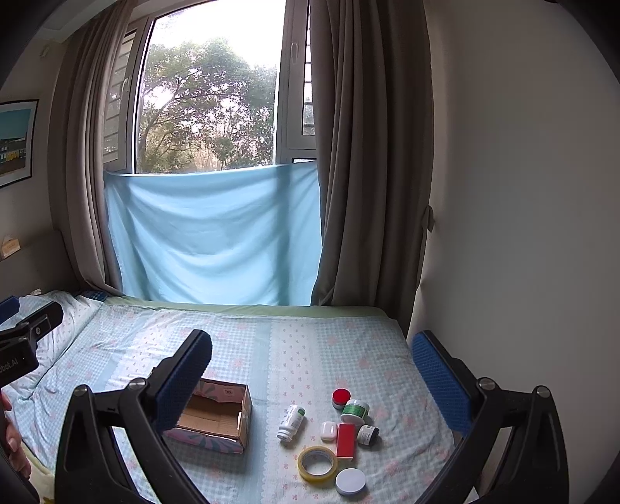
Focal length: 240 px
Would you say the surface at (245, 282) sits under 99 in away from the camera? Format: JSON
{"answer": true}
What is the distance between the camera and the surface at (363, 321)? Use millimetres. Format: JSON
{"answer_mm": 976}
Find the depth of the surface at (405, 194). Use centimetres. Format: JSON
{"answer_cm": 92.1}
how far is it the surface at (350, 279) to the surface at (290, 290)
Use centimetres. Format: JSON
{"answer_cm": 39.5}
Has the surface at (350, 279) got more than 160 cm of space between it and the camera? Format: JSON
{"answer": false}
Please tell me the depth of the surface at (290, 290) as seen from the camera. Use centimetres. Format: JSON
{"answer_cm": 130.9}
